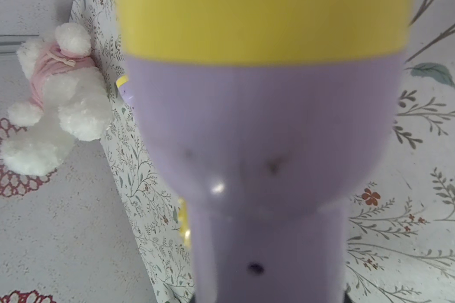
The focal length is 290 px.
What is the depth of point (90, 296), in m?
0.693
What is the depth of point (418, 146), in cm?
19.3
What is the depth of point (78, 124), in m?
0.453
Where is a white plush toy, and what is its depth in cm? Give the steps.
Pixel: (67, 112)
Endpoints: (49, 172), (75, 23)
Size in the image = sqrt((75 - 49)^2 + (172 - 23)^2) = 151 px
Physical size: about 25.3 cm
Depth = focal length * physical size / size in the image = 290 * 25.3 / 151 = 48.6 cm
